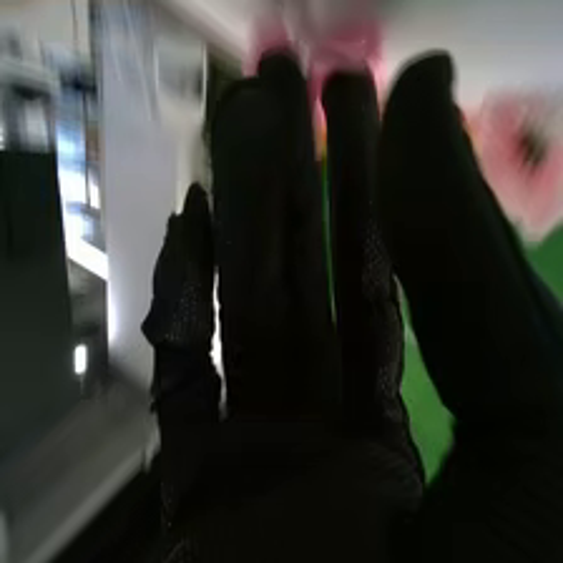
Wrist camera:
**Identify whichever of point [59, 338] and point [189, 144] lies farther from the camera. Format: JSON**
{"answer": "point [189, 144]"}

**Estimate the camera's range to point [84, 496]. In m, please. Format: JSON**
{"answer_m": 2.4}

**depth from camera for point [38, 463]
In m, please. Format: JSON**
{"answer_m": 2.6}

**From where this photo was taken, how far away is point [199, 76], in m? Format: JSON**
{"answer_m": 2.7}

